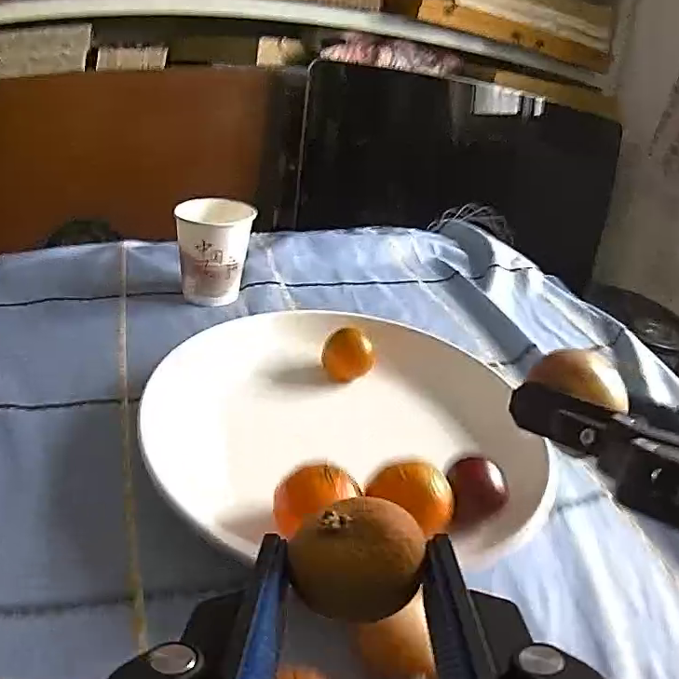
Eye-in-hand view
Moving sideways at a steady speed, the paper cup would exit the picture quickest by heading which way, left or right?

left

A lid slides in horizontally and hides the paper cup only after hiding the small brown fruit located at (359, 556). From which side of the image does it enter: left or right?

right

If the items were numbered upward starting from the bottom of the picture, which of the paper cup or the small brown fruit located at (359, 556) gets the larger number?

the paper cup

If the arm drove the camera straight at either of the paper cup or the small brown fruit located at (359, 556) at the same speed, which would leave less time to stop before impact?

the small brown fruit

